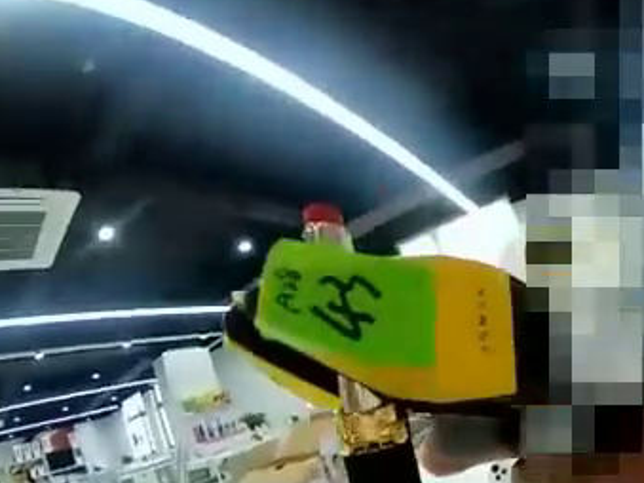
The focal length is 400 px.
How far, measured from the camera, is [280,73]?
2.057m

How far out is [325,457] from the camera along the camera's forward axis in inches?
30.85

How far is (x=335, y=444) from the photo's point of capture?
2.707ft

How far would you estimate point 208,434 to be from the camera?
14.775 feet

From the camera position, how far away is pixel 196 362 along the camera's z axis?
5.324m

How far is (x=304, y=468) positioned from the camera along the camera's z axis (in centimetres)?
75.2
